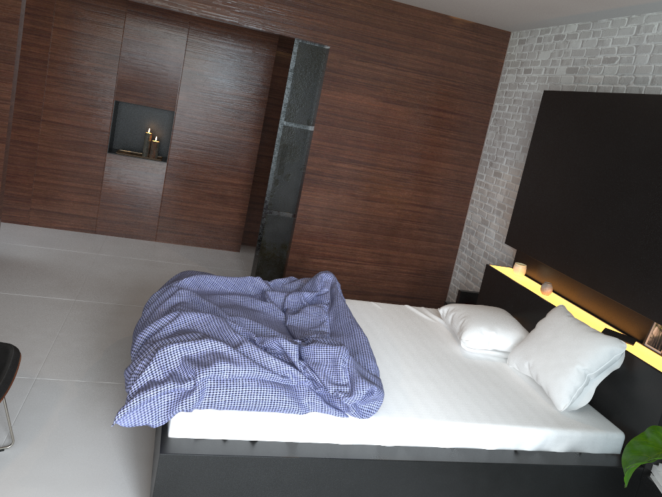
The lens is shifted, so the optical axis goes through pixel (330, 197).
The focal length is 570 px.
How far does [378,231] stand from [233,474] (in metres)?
2.97

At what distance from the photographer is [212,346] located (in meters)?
2.26

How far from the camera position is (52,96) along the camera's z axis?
204 inches

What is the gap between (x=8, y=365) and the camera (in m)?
2.21

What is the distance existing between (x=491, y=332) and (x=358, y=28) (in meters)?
2.54

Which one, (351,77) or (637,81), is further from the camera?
(351,77)

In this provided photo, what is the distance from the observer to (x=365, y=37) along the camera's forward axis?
4525 millimetres

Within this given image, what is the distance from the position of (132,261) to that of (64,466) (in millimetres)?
2745

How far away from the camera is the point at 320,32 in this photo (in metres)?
4.43

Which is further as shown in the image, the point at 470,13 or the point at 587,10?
the point at 470,13

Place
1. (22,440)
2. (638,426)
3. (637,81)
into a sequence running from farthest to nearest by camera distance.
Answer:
(637,81)
(638,426)
(22,440)

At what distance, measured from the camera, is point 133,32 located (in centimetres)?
524

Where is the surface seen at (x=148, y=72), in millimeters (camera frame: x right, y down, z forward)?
(-1708, -1165, 5341)

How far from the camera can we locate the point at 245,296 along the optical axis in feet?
10.3

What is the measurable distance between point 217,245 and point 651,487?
4255mm

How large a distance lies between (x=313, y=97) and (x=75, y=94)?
2.28m

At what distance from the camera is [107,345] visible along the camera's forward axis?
3402mm

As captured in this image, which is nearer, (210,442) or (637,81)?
(210,442)

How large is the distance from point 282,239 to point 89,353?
1.89 metres

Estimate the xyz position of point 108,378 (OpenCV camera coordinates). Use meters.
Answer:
(-1.19, 0.97, 3.05)

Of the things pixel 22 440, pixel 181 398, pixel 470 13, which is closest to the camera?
pixel 181 398

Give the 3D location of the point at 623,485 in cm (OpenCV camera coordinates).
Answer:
(133, 130, 259)

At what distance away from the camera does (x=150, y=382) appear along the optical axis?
2.14 metres
